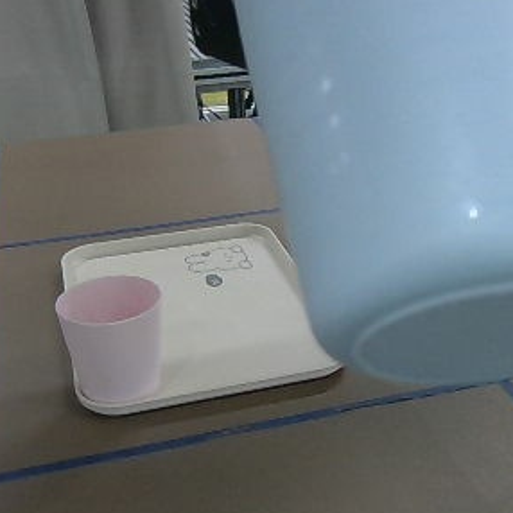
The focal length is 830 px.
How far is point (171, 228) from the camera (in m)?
0.94
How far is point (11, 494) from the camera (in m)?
0.55
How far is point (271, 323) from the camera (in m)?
0.74
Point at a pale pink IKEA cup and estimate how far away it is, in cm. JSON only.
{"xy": [115, 327], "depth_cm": 58.5}
